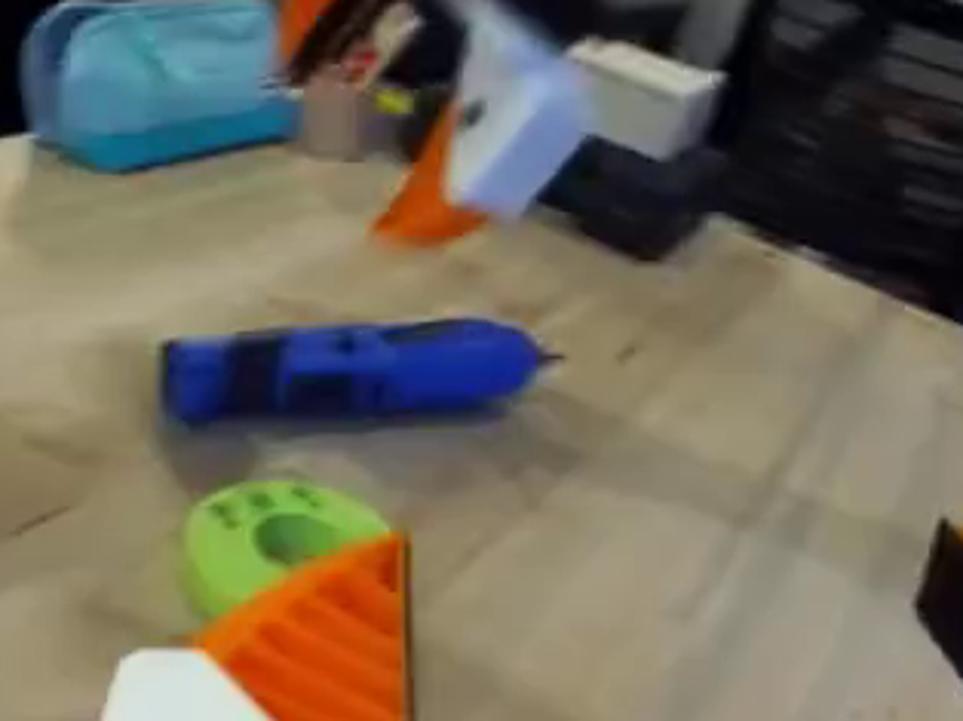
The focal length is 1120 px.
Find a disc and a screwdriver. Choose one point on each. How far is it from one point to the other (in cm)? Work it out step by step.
Disc: pixel (283, 541), depth ≈ 44.3 cm
Screwdriver: pixel (348, 369), depth ≈ 52.2 cm
Gap across the image ≈ 8.1 cm
Depth gap = 52.2 - 44.3 = 7.9 cm
Total distance = √(gap across the image² + depth gap²) = √(8.1² + 7.9²) = 11.3 cm
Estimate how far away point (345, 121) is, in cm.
83.4
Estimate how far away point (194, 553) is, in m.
0.410
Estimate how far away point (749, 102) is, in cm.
153.8
